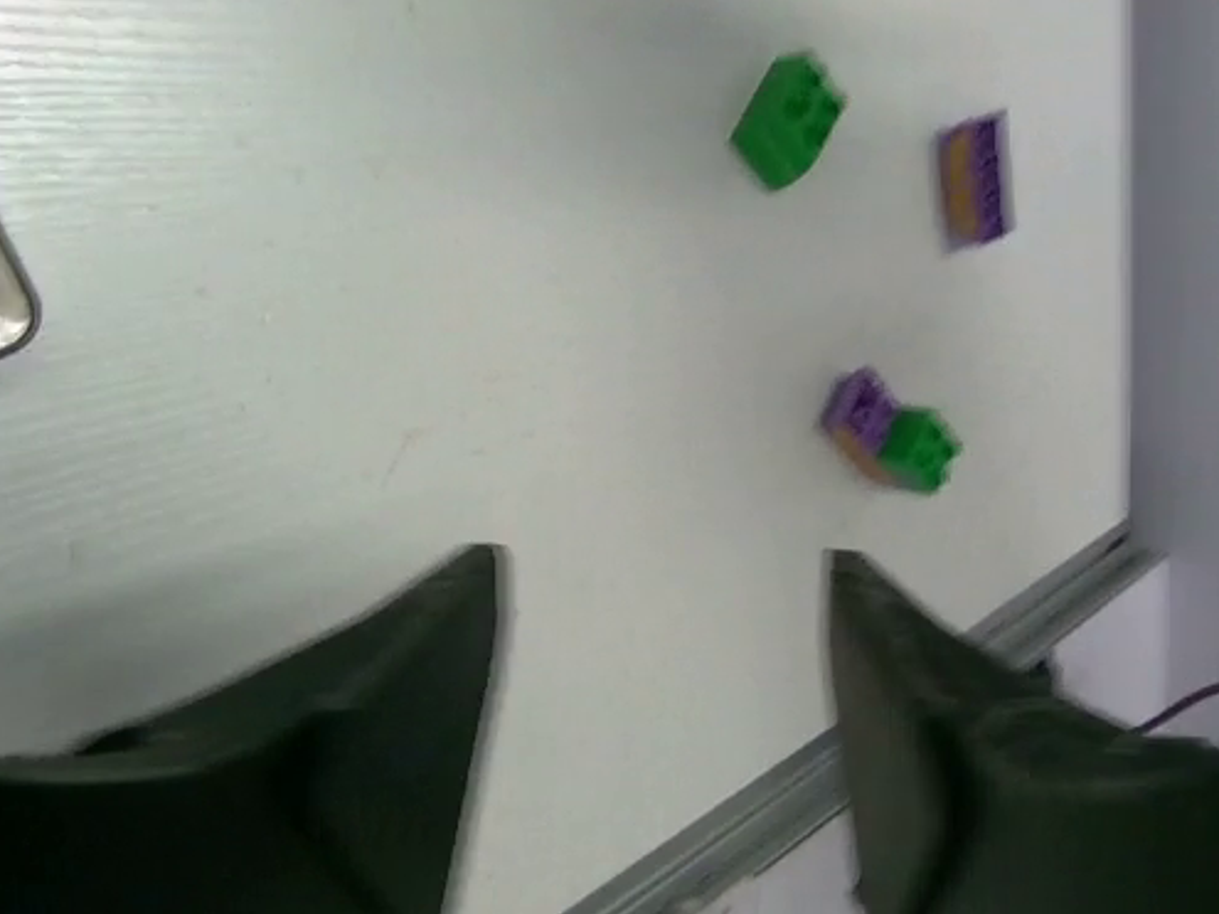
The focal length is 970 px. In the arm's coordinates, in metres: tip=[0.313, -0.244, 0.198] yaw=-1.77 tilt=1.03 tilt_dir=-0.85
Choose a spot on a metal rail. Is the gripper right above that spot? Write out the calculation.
Metal rail: at (740, 833)
Spot straight below the gripper: (228, 457)
Offset right in the image ≈ 0.226 m
Offset up in the image ≈ -0.204 m
Image right, in the arm's axes = (cos(yaw), sin(yaw)) = (cos(-1.77), sin(-1.77)) = (-0.198, -0.980)
Image up, in the arm's axes = (-sin(yaw), cos(yaw)) = (0.980, -0.198)
Move = offset right × image right + offset up × image up = 0.226 × (-0.198, -0.980) + (-0.204) × (0.980, -0.198) = (-0.245, -0.181) m
Goal = tip + move = (0.313, -0.244) + (-0.245, -0.181) = (0.068, -0.425) m
Distance to move = √((-0.245)² + (-0.181)²) = 0.305 m
Lined up (within 0.02 m)? 0.305 ≥ 0.02, so no
